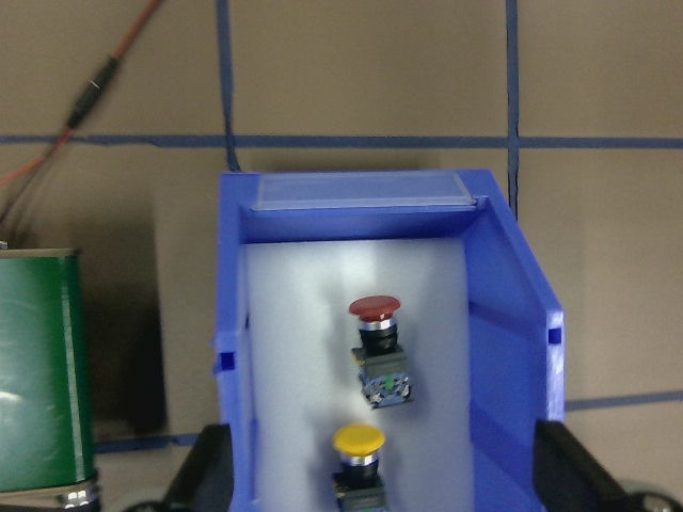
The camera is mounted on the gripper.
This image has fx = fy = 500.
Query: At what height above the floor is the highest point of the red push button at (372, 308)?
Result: Measured up from the floor, the highest point of the red push button at (372, 308) is at 6.3 centimeters.
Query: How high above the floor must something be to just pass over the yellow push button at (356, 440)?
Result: Measured up from the floor, the highest point of the yellow push button at (356, 440) is at 6.3 centimeters.
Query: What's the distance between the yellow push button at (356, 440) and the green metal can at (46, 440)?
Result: Straight-line distance, the yellow push button at (356, 440) to the green metal can at (46, 440): 20.7 centimeters.
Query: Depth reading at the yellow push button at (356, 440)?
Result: Seen from the camera, the yellow push button at (356, 440) lies at a depth of 36.6 centimeters.
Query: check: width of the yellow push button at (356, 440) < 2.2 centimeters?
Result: No
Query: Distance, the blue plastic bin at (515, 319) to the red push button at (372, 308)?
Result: The estimated distance from the red push button at (372, 308) to the blue plastic bin at (515, 319) is 9.6 centimeters.
